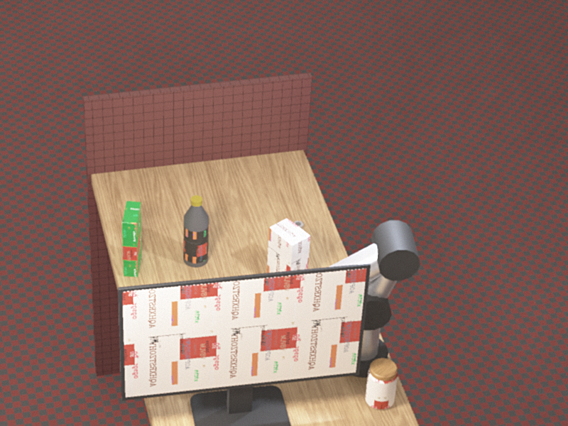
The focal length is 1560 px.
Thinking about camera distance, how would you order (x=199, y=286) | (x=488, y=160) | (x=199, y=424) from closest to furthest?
(x=199, y=286) → (x=199, y=424) → (x=488, y=160)

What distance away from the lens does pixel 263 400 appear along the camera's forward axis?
3.685 m

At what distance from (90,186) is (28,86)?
175.8cm

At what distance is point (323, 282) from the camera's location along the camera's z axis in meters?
3.421

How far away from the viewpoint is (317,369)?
3593mm

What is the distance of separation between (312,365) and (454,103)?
2.654m

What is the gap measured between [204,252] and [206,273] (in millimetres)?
56

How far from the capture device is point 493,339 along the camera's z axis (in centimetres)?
503.9

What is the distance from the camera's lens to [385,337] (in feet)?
16.484

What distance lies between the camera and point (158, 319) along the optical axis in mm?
3395

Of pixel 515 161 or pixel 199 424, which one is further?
pixel 515 161

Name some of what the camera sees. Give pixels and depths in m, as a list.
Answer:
- bottle (196, 234): 3.980 m

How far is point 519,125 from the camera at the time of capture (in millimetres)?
5955

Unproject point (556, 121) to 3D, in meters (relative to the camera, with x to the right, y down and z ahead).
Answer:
(1.043, -0.350, 5.984)

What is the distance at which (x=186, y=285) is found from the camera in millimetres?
3349

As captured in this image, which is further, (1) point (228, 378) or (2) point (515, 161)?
(2) point (515, 161)

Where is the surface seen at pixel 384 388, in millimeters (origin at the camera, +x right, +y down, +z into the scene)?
(234, 410, 3640)

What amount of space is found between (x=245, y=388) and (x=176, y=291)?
1.211 feet
